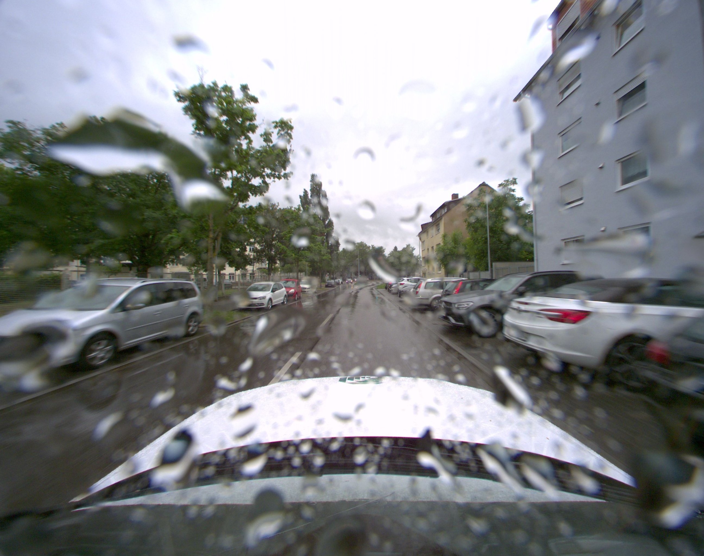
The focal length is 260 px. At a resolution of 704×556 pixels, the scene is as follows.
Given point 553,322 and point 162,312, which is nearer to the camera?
point 553,322

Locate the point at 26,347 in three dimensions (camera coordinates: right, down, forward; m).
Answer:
(-5.22, 1.10, 4.16)

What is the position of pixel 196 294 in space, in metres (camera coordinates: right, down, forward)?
(-4.82, 0.54, 7.93)

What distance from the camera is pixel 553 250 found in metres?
14.3

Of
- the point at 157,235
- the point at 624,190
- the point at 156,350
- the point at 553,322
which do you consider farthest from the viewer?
the point at 157,235

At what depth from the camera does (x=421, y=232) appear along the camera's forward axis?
4409cm

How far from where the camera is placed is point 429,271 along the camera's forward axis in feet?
133

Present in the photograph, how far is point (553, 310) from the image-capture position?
389 cm

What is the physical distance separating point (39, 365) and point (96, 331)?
0.79 meters

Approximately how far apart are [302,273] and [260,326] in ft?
134

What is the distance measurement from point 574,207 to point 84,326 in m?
18.0

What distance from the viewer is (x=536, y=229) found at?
613 inches

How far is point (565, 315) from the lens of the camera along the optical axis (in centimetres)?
373

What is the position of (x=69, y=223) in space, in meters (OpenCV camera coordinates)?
(-18.48, -3.34, 16.95)

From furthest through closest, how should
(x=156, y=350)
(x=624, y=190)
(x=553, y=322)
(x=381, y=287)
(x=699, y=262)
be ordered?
(x=381, y=287)
(x=624, y=190)
(x=699, y=262)
(x=156, y=350)
(x=553, y=322)

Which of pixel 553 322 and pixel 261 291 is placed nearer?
pixel 553 322

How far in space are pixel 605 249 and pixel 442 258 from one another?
1904cm

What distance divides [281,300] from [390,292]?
41.7ft

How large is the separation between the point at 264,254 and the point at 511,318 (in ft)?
118

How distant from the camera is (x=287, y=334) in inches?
288

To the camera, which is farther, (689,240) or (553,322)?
(689,240)

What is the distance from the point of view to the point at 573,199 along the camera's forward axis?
42.7 feet

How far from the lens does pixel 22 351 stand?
4.12 meters
